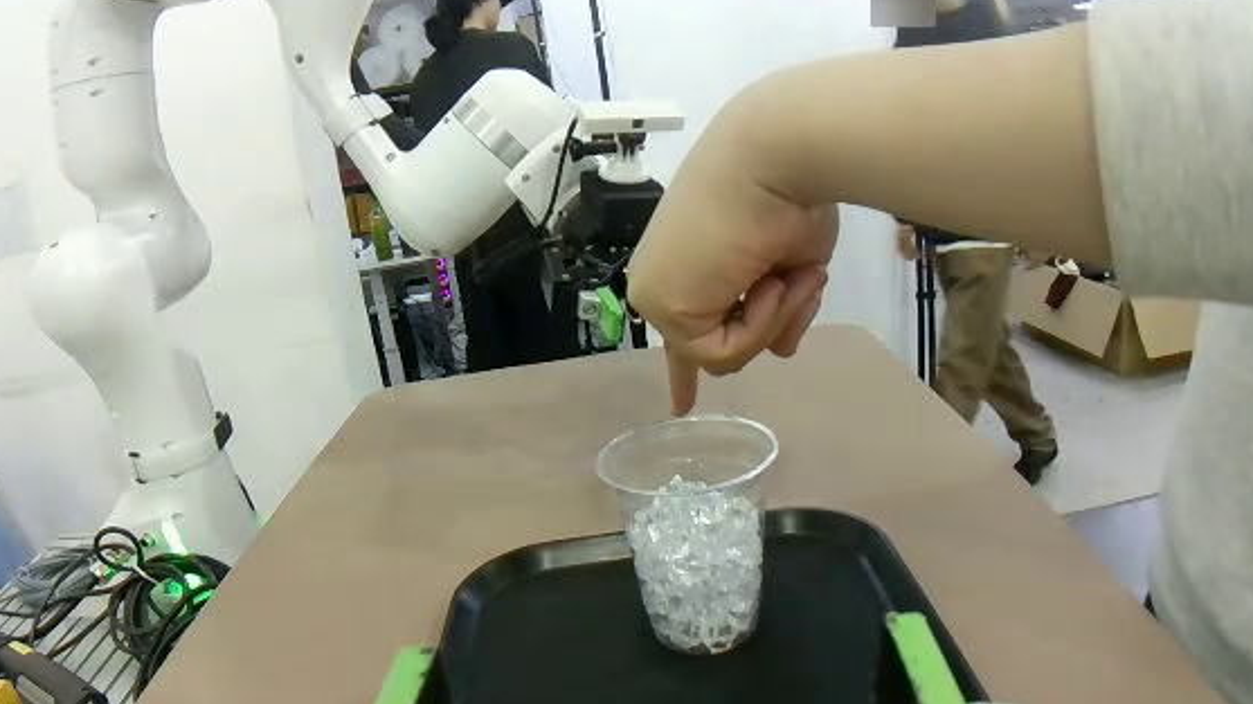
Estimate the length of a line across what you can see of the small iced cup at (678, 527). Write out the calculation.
Real size: about 11.6 cm
Opposite edges: (665, 643), (691, 418)
Apparent size = sqrt((691 - 665)^2 + (643 - 418)^2) = 226 px
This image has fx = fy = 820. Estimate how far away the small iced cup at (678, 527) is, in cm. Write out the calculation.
Distance = focal length * real size / apparent size = 820 * 11.6 / 226 = 42.1 cm
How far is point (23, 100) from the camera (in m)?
1.621
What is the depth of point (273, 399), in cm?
184.0
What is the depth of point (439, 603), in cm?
49.0
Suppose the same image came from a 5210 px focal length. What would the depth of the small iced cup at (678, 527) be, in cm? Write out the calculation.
Distance = focal length * real size / apparent size = 5210 * 11.6 / 226 = 267.4 cm
